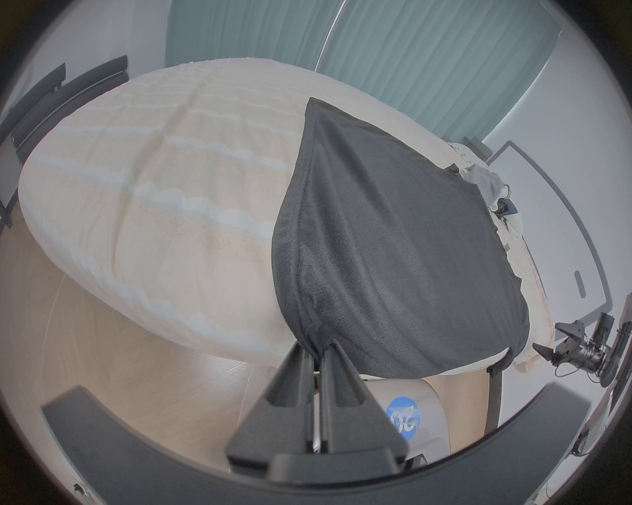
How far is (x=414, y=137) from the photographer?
1.655ft

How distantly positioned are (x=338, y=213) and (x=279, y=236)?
0.182 ft

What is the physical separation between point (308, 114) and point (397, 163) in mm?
169

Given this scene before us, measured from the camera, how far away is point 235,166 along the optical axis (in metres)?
0.137

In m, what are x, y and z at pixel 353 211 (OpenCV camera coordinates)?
(0.036, -0.039, 0.159)

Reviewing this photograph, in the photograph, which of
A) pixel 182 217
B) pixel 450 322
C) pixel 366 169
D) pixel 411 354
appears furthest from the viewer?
pixel 366 169

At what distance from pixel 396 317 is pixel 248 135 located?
0.785ft

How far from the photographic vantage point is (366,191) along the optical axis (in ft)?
0.606

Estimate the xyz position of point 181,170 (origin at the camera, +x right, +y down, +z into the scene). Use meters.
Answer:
(-0.115, -0.071, 0.115)

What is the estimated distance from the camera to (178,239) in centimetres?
9.3

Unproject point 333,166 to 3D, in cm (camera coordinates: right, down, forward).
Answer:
(2.0, -9.8, 18.1)

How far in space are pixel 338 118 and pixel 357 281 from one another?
1.048 ft

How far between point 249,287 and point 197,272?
0.111 feet

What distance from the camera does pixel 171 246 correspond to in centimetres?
9.0

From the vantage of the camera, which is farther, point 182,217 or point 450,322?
point 450,322

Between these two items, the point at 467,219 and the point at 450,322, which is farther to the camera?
the point at 467,219

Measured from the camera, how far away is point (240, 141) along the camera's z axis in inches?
6.17

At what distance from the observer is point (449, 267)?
190 mm

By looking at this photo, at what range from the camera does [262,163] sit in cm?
15.0

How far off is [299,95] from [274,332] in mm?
464

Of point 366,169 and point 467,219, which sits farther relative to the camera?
point 467,219

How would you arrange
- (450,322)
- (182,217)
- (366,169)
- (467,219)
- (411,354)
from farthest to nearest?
(467,219), (366,169), (450,322), (411,354), (182,217)

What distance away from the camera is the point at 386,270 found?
14.4 centimetres
